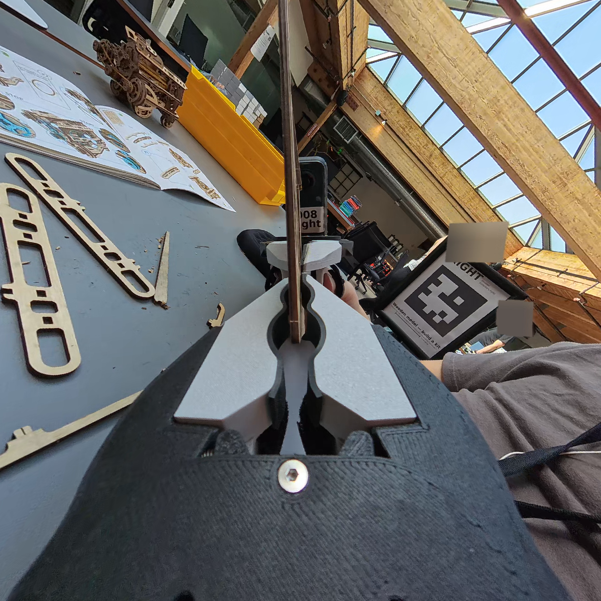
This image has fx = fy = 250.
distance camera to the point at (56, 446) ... 0.094 meters
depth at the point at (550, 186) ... 3.521 meters
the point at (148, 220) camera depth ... 0.231 meters
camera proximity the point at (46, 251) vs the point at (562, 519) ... The point at (46, 251)
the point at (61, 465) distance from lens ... 0.092 meters
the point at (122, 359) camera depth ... 0.132 meters
